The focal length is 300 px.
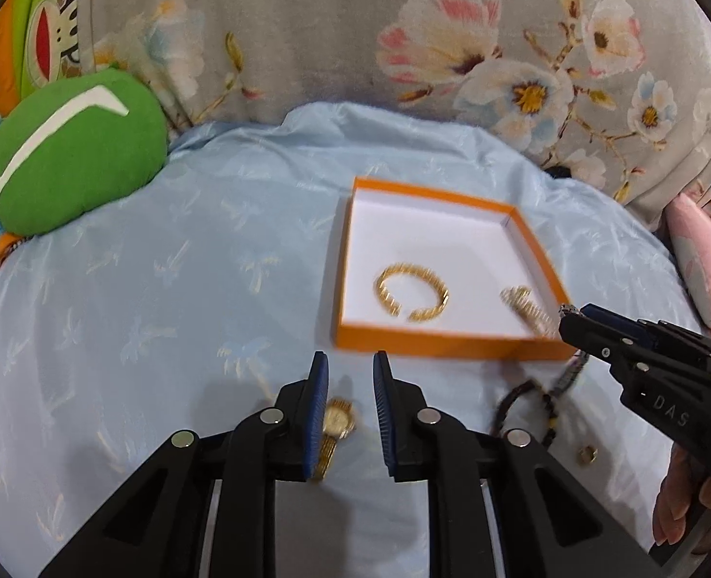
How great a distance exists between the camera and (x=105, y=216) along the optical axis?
0.270 m

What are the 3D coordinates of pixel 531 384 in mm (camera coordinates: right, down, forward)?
(136, 74, 192)

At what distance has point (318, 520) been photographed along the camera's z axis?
121mm

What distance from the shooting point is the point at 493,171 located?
384 millimetres

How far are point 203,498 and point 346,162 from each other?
403mm

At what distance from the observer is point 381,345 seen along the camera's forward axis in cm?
19.4

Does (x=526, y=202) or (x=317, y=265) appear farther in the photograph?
(x=526, y=202)

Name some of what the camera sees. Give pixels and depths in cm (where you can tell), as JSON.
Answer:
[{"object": "gold bangle", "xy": [412, 291]}, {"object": "floral fabric", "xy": [446, 41], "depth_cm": 30.2}, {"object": "green plush cushion", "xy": [72, 150]}, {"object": "black bead bracelet", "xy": [523, 406]}, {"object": "orange box", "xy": [446, 343], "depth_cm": 18.9}, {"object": "gold ring", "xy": [587, 454]}]

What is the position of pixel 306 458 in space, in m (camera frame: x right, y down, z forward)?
(-0.012, 0.041, 0.063)

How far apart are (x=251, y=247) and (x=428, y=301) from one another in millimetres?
165

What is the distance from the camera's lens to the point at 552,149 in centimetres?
43.8

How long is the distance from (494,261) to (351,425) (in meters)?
0.228

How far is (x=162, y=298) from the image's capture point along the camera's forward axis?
0.207 metres

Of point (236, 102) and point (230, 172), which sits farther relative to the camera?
point (236, 102)

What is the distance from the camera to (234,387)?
0.555 ft

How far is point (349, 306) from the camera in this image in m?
0.227

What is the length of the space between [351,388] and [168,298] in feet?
0.531

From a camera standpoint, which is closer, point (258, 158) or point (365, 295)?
point (365, 295)
